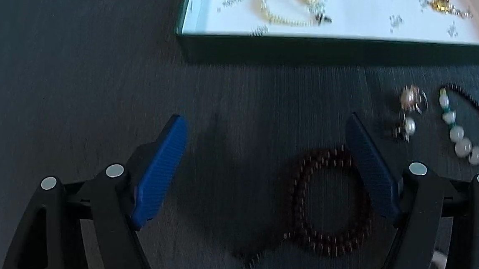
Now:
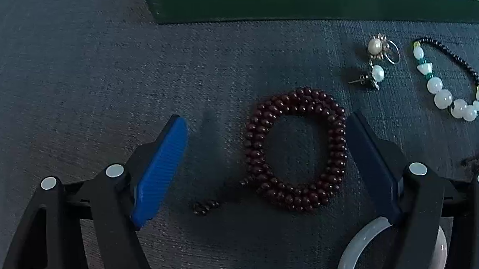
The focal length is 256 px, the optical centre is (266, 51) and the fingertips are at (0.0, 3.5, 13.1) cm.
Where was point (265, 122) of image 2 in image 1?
[306, 178]
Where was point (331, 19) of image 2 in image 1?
[365, 65]
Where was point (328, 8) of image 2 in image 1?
[361, 55]
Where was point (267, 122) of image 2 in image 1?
[309, 179]
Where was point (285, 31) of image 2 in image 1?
[321, 79]
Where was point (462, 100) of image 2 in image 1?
[478, 147]
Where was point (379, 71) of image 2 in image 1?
[411, 124]
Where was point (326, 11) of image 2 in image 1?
[360, 58]
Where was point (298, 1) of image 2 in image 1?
[333, 49]
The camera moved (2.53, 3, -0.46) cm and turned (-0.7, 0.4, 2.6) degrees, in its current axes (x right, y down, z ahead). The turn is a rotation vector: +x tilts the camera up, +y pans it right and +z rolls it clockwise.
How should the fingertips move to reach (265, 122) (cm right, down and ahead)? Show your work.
Same point in image 1: (306, 178)
Lens distortion: too large to triangulate
Depth by eye ~ 13.8 cm
Right of the camera = (x - centre x) * depth / focal length = (265 - 266) * 13.8 / 256 = -0.1 cm
Down from the camera = (y - centre y) * depth / focal length = (122 - 51) * 13.8 / 256 = 3.8 cm
From the fingertips = (right, down, depth) - fingertips = (-0.1, 3.8, 13.8) - (0.0, 3.5, 13.1) = (-0.1, 0.3, 0.7) cm
Between the fingers? maybe
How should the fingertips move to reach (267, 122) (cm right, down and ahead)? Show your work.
Same point in image 1: (309, 179)
Lens distortion: too large to triangulate
Depth by eye ~ 13.8 cm
Right of the camera = (x - centre x) * depth / focal length = (267 - 266) * 13.8 / 256 = 0.1 cm
Down from the camera = (y - centre y) * depth / focal length = (122 - 51) * 13.8 / 256 = 3.8 cm
From the fingertips = (right, down, depth) - fingertips = (0.1, 3.8, 13.8) - (0.0, 3.5, 13.1) = (0.1, 0.3, 0.7) cm
Between the fingers? maybe
